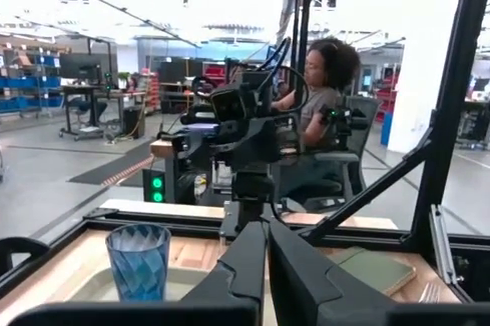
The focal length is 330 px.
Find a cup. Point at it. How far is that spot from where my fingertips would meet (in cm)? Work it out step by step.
Where the fingertips would meet: at (273, 239), depth ~ 11.0 cm
Cup: at (137, 280), depth ~ 44.4 cm
Forward = object depth - fingertip depth = 44.4 - 11.0 = 33.4 cm
Right of the fingertips ~ -15.5 cm
Down from the fingertips ~ 11.6 cm
Straight-line distance = sqrt(forward**2 + right**2 + down**2) = sqrt(33.4**2 + (-15.5)**2 + 11.6**2) = 38.6 cm
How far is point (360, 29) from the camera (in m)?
4.75
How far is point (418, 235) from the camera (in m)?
0.66
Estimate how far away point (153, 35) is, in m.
5.23
